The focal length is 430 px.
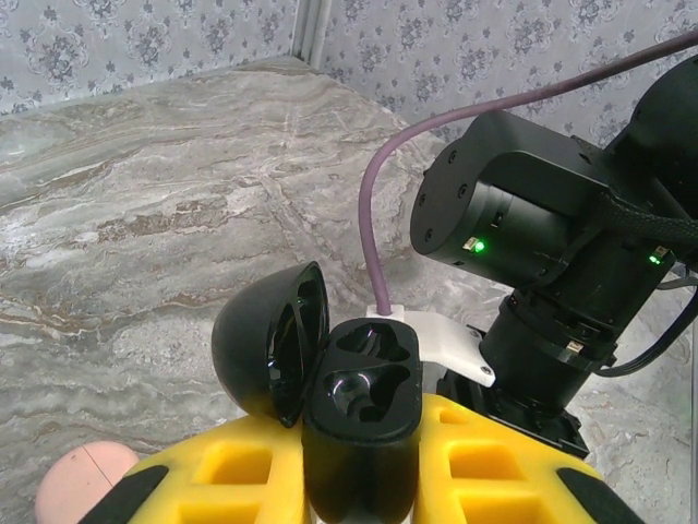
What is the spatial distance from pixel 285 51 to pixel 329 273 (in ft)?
1.84

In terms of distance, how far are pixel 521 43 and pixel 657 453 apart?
55.6 centimetres

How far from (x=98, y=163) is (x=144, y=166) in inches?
1.66

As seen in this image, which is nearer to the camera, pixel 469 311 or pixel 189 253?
pixel 189 253

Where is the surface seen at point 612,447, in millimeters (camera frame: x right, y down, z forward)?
(219, 152, 349)

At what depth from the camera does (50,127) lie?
0.44 metres

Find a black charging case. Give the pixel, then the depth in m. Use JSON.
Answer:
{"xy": [365, 382], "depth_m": 0.079}

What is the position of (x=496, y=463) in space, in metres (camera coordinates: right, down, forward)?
(0.025, 0.033, 0.070)

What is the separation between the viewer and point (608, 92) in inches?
23.55

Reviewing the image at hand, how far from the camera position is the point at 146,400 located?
0.918 feet

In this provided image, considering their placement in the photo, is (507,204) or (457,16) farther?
(457,16)

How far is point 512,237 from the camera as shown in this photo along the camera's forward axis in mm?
182

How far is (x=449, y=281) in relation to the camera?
0.44 metres

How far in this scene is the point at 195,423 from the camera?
0.912 ft

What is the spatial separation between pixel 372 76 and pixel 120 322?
2.110 feet

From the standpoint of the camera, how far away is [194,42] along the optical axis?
603mm

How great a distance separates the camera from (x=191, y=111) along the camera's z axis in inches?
21.20

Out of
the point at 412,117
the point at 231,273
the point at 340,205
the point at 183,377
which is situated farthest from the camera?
the point at 412,117
